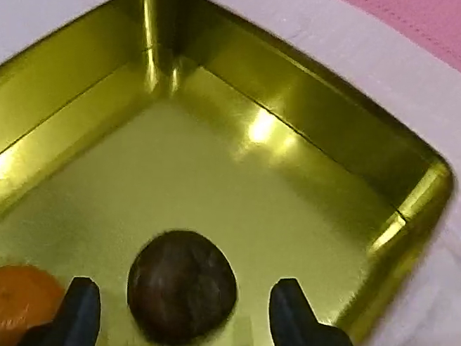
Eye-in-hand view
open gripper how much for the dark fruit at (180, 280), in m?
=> 0.038 metres
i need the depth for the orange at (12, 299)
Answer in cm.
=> 13.6 centimetres
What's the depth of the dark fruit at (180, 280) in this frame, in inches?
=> 5.7 inches
